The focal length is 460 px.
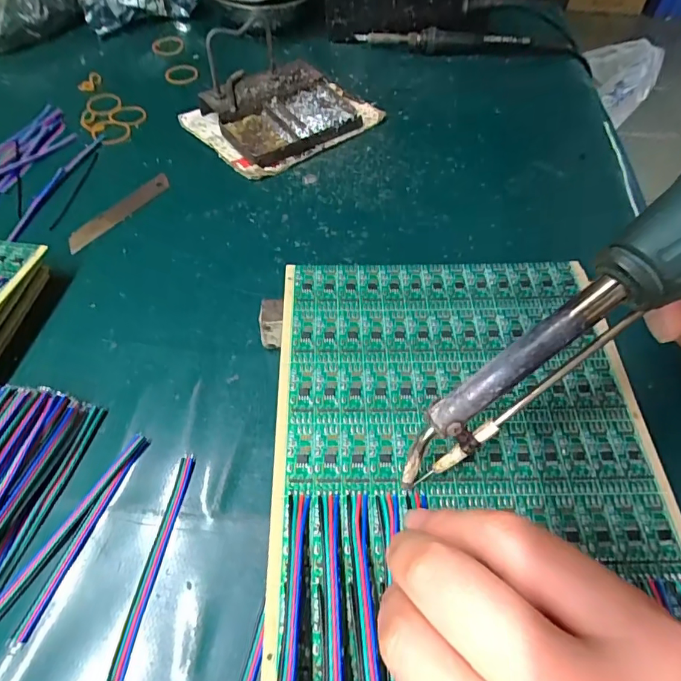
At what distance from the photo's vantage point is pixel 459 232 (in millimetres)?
345

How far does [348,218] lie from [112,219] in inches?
6.99

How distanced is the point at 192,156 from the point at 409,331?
273 millimetres

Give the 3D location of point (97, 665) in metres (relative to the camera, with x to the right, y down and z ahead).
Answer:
(-0.100, 0.134, 0.185)

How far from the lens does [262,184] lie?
0.37 metres

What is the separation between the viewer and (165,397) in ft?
0.85

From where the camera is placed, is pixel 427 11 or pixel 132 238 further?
pixel 427 11

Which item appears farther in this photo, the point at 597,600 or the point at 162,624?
the point at 162,624

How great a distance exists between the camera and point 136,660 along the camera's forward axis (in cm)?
18.7

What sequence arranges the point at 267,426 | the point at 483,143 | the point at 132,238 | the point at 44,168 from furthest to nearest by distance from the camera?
the point at 483,143, the point at 44,168, the point at 132,238, the point at 267,426

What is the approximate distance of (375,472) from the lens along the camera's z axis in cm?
19.6

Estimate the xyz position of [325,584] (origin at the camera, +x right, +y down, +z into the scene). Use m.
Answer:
(-0.006, 0.092, 0.172)

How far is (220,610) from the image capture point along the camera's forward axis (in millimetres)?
198

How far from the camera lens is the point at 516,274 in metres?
0.26

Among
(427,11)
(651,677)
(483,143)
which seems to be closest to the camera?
(651,677)

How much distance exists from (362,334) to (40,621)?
192mm

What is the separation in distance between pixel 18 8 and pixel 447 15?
45.1 cm

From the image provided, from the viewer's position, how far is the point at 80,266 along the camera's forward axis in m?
0.32

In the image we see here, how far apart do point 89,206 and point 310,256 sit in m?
0.18

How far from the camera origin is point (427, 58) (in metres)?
0.49

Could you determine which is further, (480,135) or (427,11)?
(427,11)

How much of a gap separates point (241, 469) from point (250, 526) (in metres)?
0.03

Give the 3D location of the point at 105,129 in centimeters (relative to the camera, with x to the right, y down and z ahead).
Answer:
(-21.0, -18.8, 40.8)
